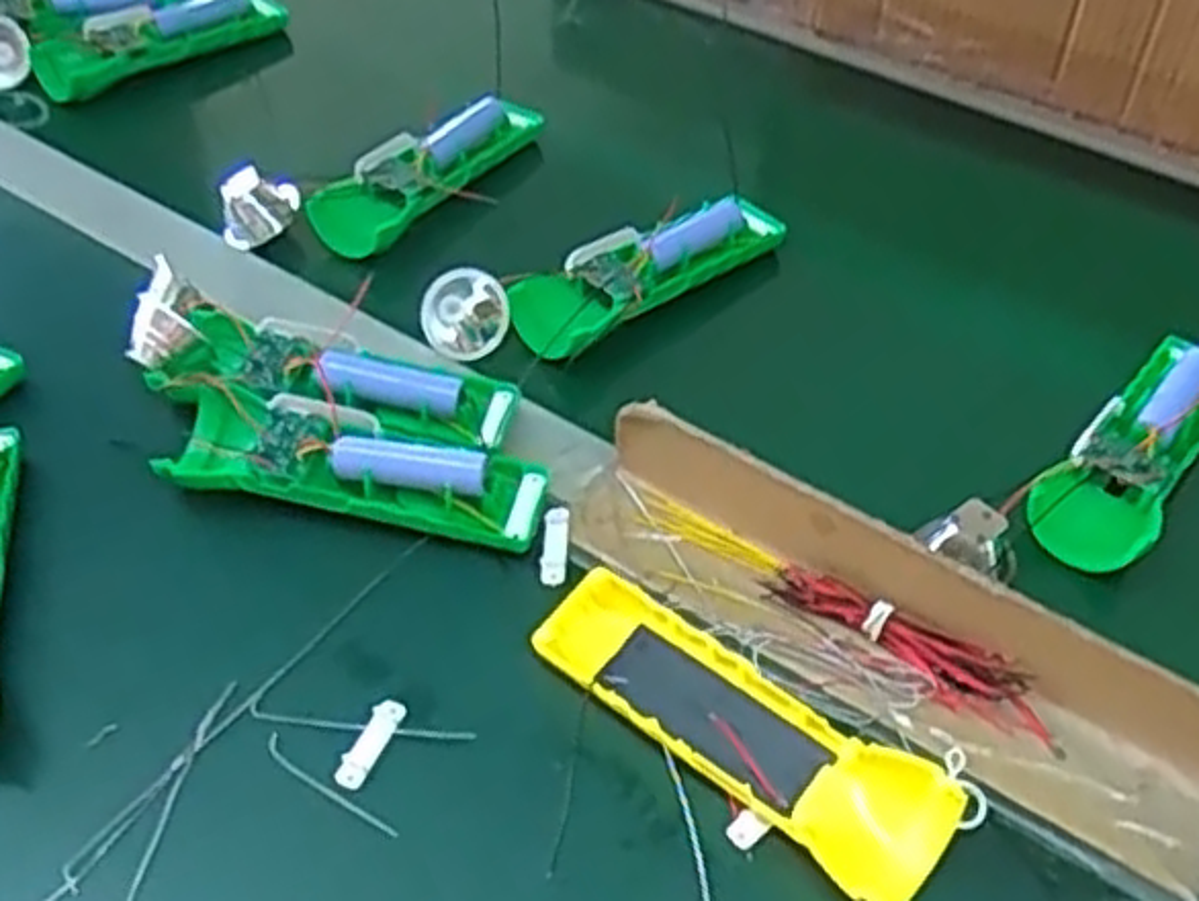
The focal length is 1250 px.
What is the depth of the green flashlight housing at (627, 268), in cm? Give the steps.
Edges: (515, 333), (771, 214)
Actual size ~ 14.7 cm
Size in pixels = sqrt((771 - 515)**2 + (333 - 214)**2) = 282 px
Distance from the camera = focal length * actual size / size in pixels = 1250 * 14.7 / 282 = 65.2 cm
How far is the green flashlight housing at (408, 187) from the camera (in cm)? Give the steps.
Edges: (322, 244), (516, 103)
Actual size ~ 13.8 cm
Size in pixels = sqrt((516 - 322)**2 + (244 - 103)**2) = 240 px
Distance from the camera = focal length * actual size / size in pixels = 1250 * 13.8 / 240 = 71.9 cm
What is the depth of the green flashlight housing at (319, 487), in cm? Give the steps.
Edges: (152, 460), (536, 536)
Actual size ~ 16.8 cm
Size in pixels = sqrt((536 - 152)**2 + (536 - 460)**2) = 391 px
Distance from the camera = focal length * actual size / size in pixels = 1250 * 16.8 / 391 = 53.7 cm
